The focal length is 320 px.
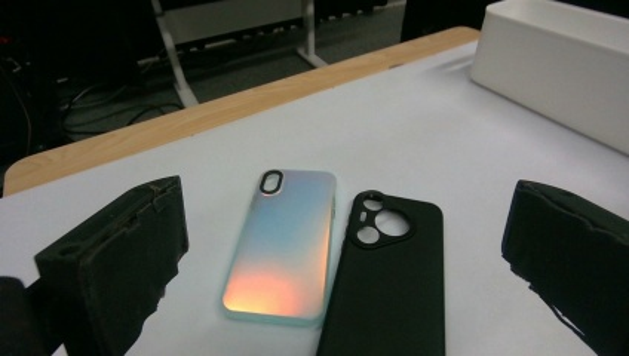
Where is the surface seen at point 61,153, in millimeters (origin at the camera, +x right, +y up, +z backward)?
(-305, 30, -385)

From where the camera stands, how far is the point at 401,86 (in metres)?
0.450

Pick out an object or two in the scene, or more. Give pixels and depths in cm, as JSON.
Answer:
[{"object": "black case", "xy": [389, 284], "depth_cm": 22.9}, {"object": "iridescent case", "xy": [287, 245], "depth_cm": 25.6}]

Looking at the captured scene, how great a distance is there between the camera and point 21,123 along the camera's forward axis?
110.8cm

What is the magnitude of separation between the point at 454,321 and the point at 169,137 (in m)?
0.366

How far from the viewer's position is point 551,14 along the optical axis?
417 mm

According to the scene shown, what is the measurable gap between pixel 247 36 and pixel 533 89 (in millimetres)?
2009

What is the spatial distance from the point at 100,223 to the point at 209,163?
11.19 inches

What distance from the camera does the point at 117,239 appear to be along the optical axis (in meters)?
0.062

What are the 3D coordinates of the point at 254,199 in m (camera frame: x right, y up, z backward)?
(-0.054, -0.019, -0.290)

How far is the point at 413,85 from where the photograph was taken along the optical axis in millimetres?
452

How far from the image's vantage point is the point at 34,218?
0.945ft

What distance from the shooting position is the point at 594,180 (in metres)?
0.313

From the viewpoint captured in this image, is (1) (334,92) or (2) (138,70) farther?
(2) (138,70)

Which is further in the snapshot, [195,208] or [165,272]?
[195,208]

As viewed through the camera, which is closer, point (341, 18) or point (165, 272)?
point (165, 272)

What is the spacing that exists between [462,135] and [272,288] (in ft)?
0.899

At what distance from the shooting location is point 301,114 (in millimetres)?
404
